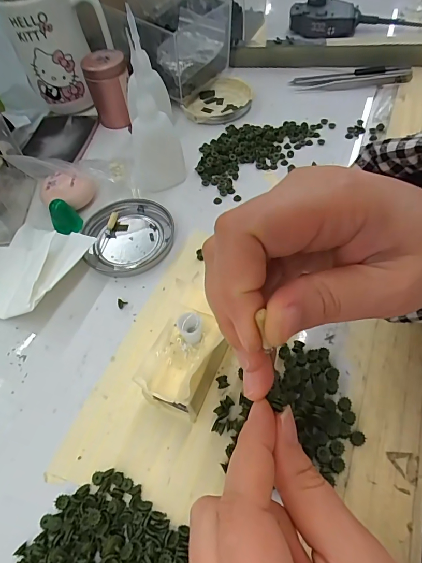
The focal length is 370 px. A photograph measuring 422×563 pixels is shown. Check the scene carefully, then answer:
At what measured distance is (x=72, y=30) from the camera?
0.383m

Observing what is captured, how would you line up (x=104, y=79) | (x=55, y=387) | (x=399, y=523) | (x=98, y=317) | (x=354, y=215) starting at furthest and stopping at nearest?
(x=104, y=79) > (x=98, y=317) > (x=55, y=387) > (x=399, y=523) > (x=354, y=215)

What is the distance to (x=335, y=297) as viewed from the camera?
12.9cm

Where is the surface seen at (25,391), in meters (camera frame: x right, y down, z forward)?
(-0.125, 0.074, 0.246)

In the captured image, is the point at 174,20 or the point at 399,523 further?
the point at 174,20

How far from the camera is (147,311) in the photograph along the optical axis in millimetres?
273

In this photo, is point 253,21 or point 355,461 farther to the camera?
point 253,21

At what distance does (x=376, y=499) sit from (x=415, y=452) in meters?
0.034

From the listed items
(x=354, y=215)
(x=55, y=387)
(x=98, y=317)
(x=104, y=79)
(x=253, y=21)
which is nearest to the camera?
(x=354, y=215)

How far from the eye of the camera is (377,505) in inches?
7.63

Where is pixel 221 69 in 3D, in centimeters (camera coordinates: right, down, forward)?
(1.2, -25.3, 43.9)

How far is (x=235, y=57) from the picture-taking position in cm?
45.3

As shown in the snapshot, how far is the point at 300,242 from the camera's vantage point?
0.410 ft

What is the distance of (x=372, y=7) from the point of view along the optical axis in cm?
101.5

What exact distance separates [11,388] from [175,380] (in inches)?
4.84

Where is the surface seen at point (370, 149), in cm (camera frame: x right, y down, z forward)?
(8.5, -7.1, 19.7)

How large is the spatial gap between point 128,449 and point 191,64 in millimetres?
385

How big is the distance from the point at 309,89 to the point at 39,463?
1.442ft

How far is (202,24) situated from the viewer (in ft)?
1.363

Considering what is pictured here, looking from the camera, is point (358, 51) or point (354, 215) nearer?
point (354, 215)

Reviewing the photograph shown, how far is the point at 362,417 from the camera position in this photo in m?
0.219

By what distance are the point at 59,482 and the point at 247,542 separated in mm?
146

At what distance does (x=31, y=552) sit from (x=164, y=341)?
5.02 inches
